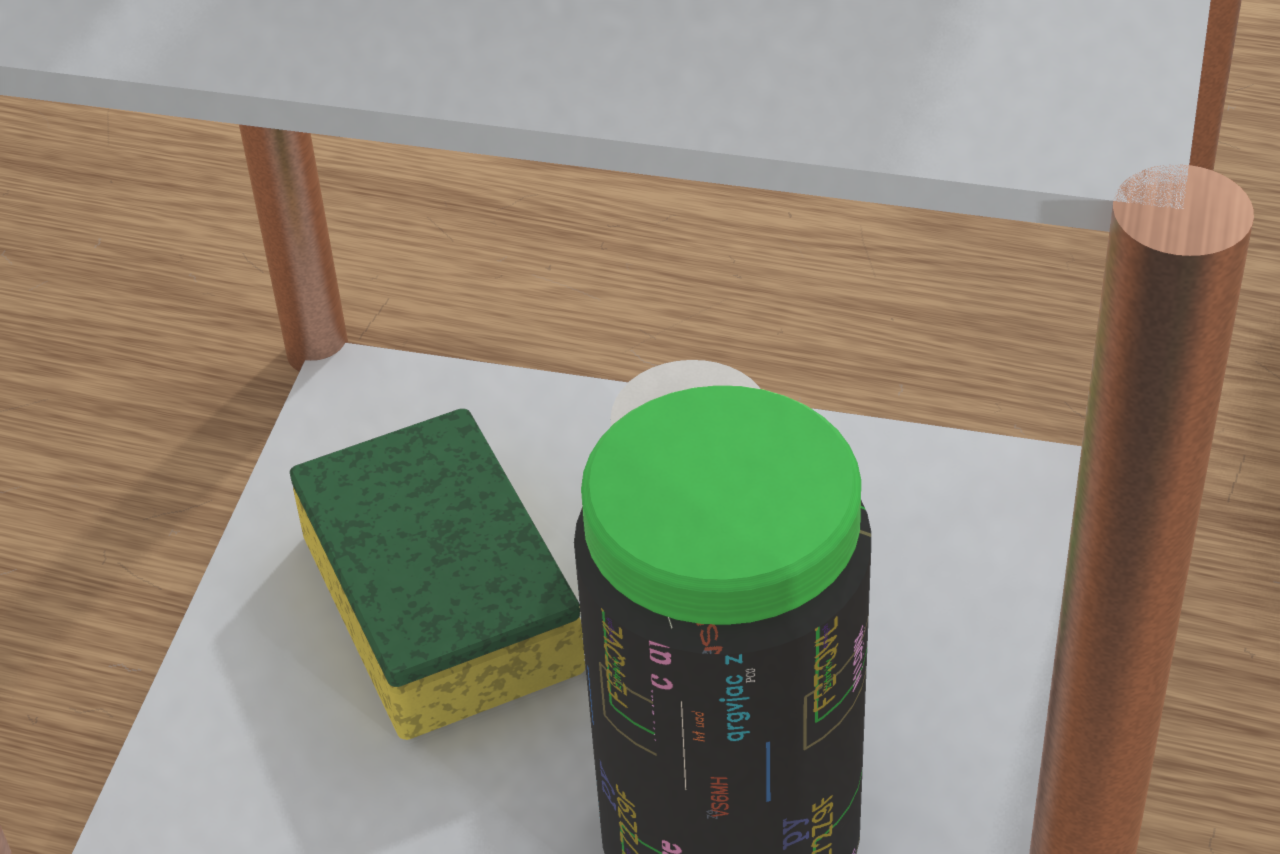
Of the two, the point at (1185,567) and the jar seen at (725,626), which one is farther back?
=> The jar seen at (725,626).
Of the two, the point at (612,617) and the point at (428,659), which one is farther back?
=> The point at (428,659).
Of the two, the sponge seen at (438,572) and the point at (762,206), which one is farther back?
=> The point at (762,206).
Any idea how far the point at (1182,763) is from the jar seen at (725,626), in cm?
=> 19.0 centimetres.
